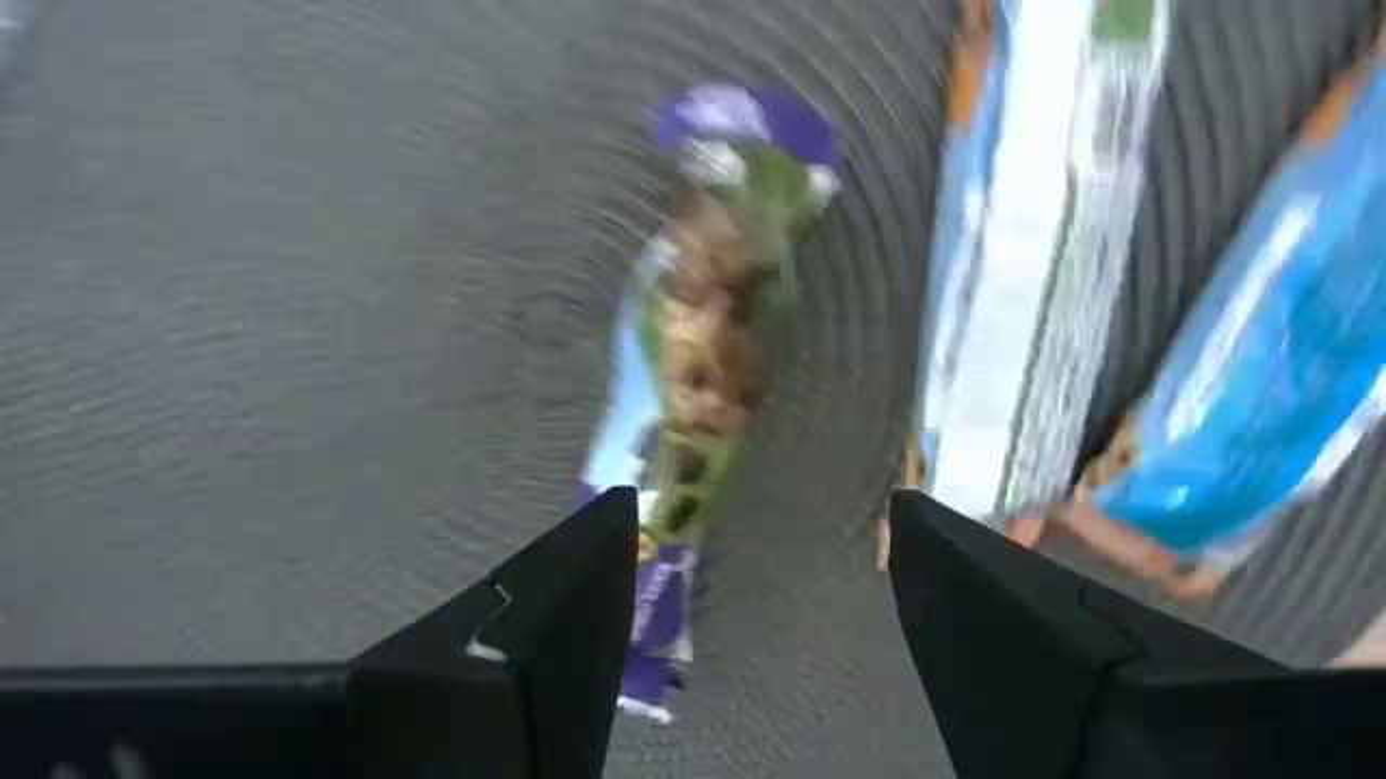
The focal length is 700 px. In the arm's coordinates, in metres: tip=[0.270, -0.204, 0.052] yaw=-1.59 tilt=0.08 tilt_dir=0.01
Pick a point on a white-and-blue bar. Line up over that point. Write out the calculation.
White-and-blue bar: at (1040, 258)
Spot straight below the gripper: (750, 442)
Gap right in the picture ≈ 0.048 m
Gap up in the picture ≈ 0.038 m
Picture right, in the arm's axes = (cos(yaw), sin(yaw)) = (cos(-1.59), sin(-1.59)) = (-0.019, -1.000)
Picture up, in the arm's axes = (-sin(yaw), cos(yaw)) = (1.000, -0.019)
Move = gap right · picture right + gap up · picture up = 0.048 · (-0.019, -1.000) + 0.038 · (1.000, -0.019) = (0.037, -0.049) m
New position = tip + move = (0.270, -0.204) + (0.037, -0.049) = (0.307, -0.253) m
Length of the move = √(0.037² + (-0.049)²) = 0.061 m
Lined up before the move (within 0.02 m)? 0.061 ≥ 0.02, so no
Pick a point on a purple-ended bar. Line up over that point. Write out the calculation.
Purple-ended bar: at (698, 371)
Spot straight below the gripper: (750, 442)
Gap right in the picture ≈ -0.010 m
Gap up in the picture ≈ 0.016 m
Picture right, in the arm's axes = (cos(yaw), sin(yaw)) = (cos(-1.59), sin(-1.59)) = (-0.019, -1.000)
Picture up, in the arm's axes = (-sin(yaw), cos(yaw)) = (1.000, -0.019)
Move = gap right · picture right + gap up · picture up = -0.010 · (-0.019, -1.000) + 0.016 · (1.000, -0.019) = (0.016, 0.010) m
New position = tip + move = (0.270, -0.204) + (0.016, 0.010) = (0.286, -0.194) m
Length of the move = √(0.016² + 0.010²) = 0.019 m
Lined up before the move (within 0.02 m)? 0.019 < 0.02, so yes
